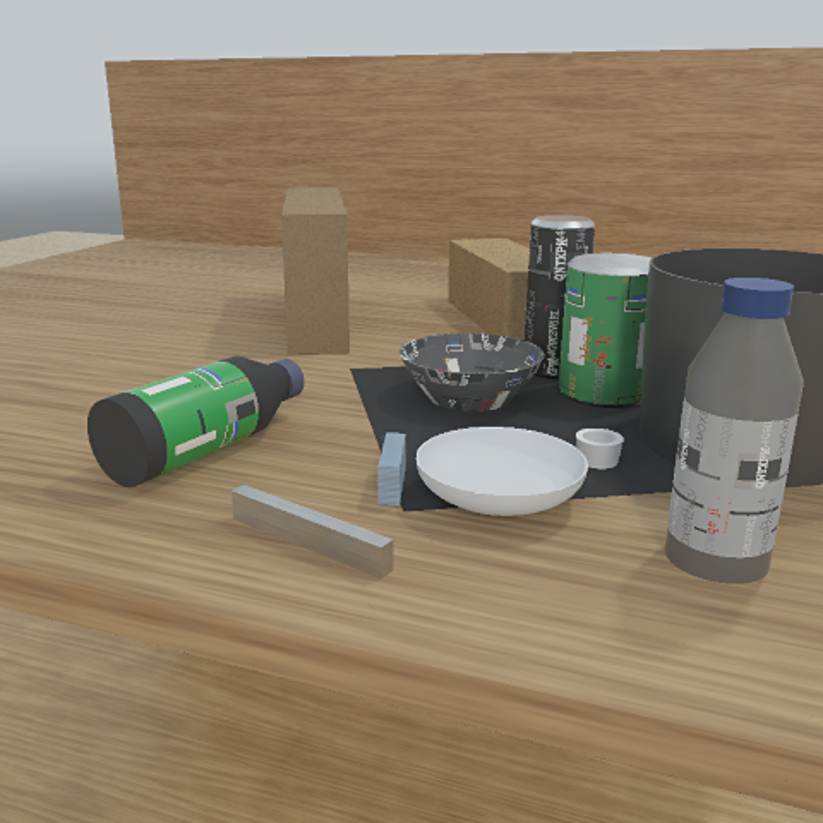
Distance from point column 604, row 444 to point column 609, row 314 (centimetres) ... 13.0
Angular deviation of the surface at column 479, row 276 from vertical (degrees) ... 0
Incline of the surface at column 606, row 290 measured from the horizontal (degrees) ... 90
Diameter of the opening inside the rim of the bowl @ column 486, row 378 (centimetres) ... 11.1
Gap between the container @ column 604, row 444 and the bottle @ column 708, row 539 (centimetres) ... 8.9
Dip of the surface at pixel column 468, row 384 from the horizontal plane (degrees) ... 61
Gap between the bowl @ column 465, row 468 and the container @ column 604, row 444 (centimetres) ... 2.7
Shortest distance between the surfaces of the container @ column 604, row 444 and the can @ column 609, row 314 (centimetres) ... 8.7
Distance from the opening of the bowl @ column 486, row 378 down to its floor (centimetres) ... 3.6
